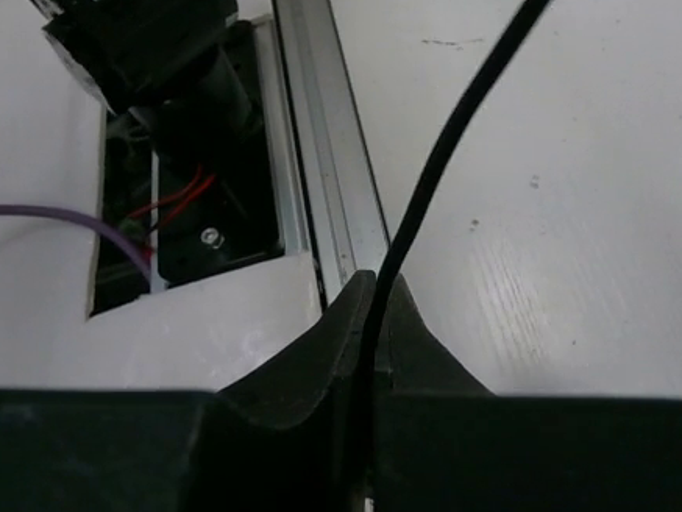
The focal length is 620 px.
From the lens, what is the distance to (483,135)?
1.122 feet

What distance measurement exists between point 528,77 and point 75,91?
1.048 ft

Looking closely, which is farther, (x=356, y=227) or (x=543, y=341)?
(x=356, y=227)

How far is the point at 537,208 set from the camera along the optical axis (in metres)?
0.310

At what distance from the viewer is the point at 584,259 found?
0.949ft

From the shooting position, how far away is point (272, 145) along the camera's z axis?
0.376 metres

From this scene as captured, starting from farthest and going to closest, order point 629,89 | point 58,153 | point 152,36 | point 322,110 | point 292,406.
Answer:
point 58,153
point 322,110
point 629,89
point 152,36
point 292,406

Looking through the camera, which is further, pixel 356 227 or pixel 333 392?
pixel 356 227

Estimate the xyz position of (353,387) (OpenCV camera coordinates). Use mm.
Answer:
(2, 17, 83)

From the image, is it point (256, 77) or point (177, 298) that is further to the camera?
point (256, 77)

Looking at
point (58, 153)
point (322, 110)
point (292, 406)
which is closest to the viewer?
point (292, 406)

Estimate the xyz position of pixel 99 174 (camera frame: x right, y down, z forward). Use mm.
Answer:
(-154, -53, 405)

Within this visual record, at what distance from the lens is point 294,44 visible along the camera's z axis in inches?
16.93

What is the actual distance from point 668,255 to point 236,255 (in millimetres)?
221

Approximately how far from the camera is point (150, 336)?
0.331 metres

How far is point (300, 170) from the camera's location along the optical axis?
37.1 cm

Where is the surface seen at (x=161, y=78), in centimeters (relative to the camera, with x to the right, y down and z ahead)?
(-8.4, -8.4, 29.2)

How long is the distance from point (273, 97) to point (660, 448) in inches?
15.25

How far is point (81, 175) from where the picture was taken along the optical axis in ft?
1.337

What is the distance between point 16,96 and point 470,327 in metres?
0.381

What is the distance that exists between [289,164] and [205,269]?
7.9cm

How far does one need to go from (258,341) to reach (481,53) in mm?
221

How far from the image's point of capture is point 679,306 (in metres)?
0.266
